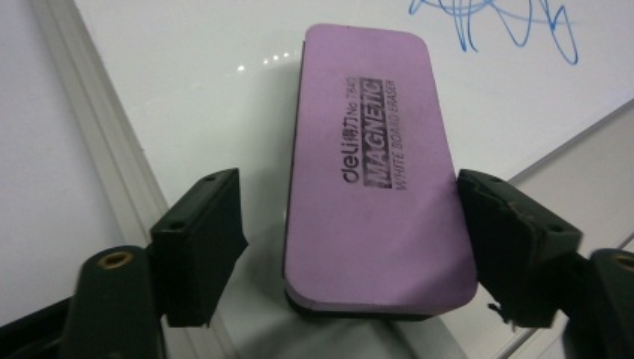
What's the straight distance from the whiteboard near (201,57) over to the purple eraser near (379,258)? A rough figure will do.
around 13cm
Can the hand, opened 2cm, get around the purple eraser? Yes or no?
no
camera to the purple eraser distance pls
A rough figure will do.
around 8cm
